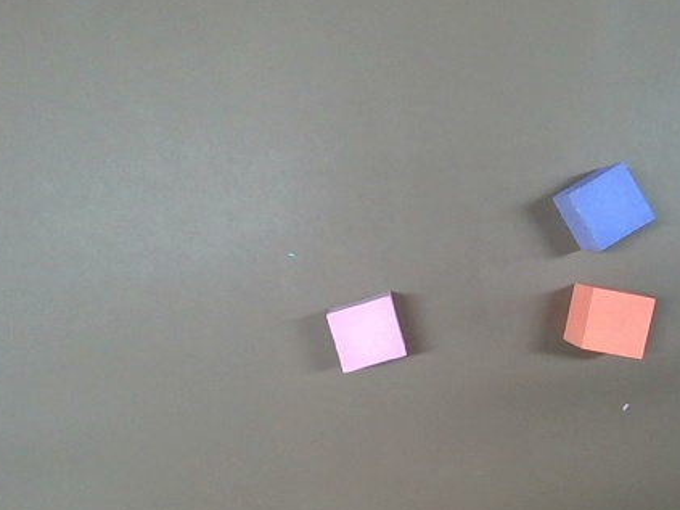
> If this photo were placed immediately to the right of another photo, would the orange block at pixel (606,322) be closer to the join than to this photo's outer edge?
no
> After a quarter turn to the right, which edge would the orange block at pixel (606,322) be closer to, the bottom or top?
bottom
